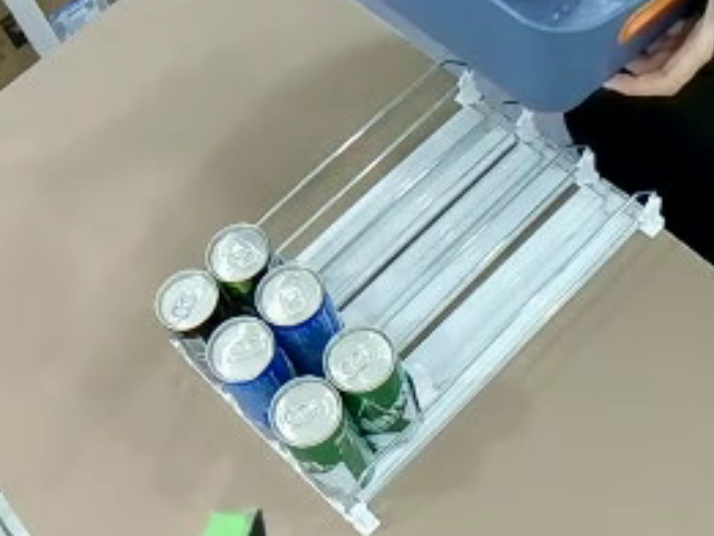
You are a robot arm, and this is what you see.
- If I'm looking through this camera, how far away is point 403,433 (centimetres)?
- 77.5cm.
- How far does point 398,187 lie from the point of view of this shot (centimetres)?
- 91.5cm.
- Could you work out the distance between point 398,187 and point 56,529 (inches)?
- 17.3in.
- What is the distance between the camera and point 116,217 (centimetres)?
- 97.2cm.
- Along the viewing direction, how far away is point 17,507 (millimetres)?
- 843mm.
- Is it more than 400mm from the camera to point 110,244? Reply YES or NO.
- YES.
